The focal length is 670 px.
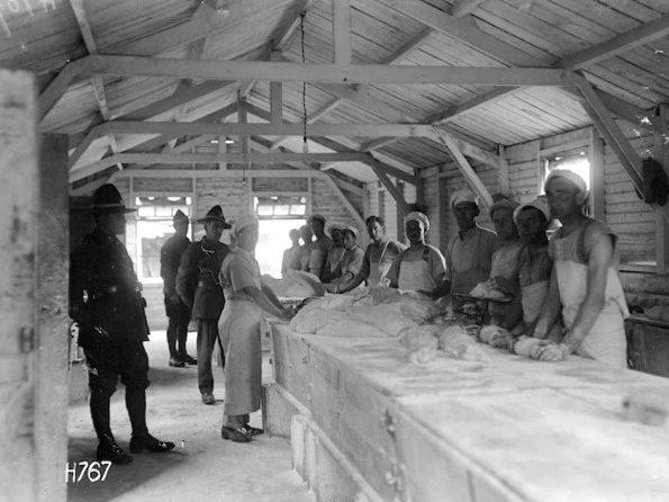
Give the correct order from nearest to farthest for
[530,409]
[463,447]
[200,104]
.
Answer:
[463,447] → [530,409] → [200,104]

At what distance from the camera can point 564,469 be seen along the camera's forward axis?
5.72 ft

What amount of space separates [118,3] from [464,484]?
14.7ft

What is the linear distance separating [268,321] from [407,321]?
1650 mm

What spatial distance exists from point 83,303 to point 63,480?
4.37ft

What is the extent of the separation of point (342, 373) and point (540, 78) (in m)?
4.12

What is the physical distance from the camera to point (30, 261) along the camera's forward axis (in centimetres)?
299

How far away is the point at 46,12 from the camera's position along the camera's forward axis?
4.52 m

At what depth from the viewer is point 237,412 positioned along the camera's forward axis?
536 centimetres

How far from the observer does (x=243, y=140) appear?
12.8m

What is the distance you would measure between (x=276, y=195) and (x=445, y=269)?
10.9 meters

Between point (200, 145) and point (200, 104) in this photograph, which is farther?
point (200, 145)

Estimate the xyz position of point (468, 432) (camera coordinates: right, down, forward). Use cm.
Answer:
(41, 56, 204)

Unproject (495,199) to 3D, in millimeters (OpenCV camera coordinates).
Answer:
(2258, -718, 9397)

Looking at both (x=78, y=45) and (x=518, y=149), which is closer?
(x=78, y=45)

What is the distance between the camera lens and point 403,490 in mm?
2349

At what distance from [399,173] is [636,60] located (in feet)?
24.0

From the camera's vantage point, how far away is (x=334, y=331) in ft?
13.9

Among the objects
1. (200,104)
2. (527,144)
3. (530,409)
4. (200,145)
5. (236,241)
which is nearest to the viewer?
(530,409)

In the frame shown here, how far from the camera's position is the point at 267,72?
5.83 m

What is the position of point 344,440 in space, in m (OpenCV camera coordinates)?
(0.05, 0.90, 3.19)

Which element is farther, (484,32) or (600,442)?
(484,32)

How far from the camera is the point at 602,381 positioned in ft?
8.90
